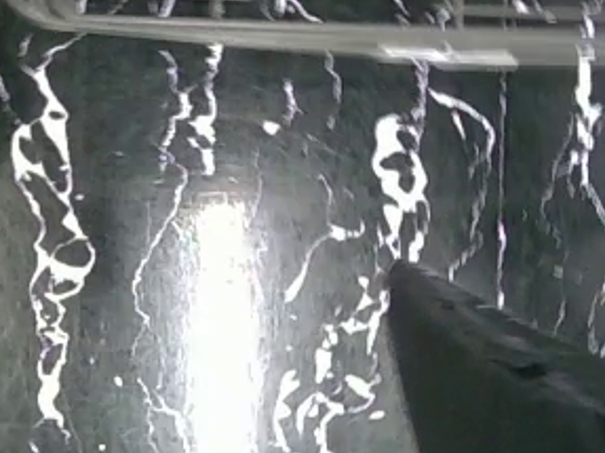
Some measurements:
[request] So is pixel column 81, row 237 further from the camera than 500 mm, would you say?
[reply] no
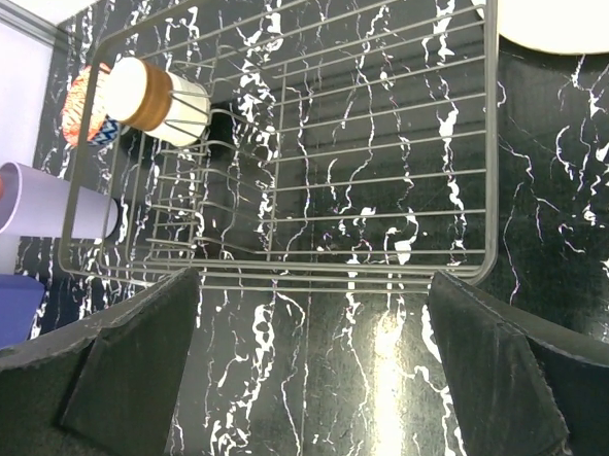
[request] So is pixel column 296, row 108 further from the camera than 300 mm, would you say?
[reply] yes
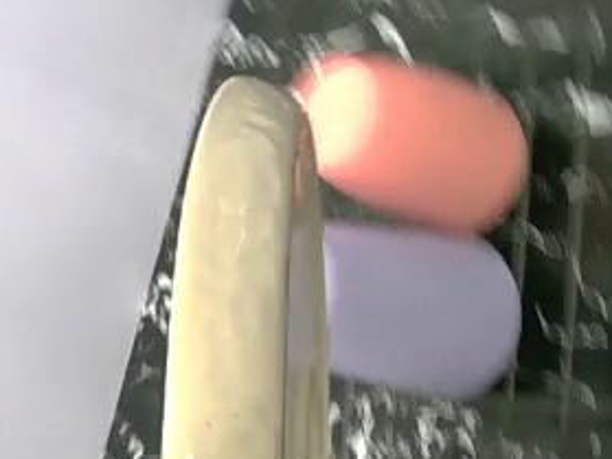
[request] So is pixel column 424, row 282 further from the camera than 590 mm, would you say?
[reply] no
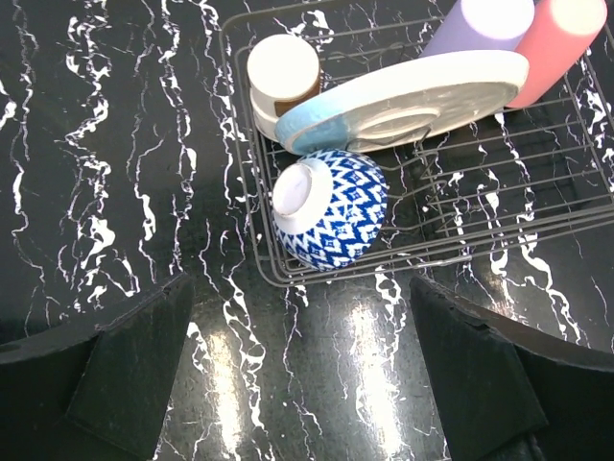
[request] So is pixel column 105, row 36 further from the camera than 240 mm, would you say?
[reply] yes
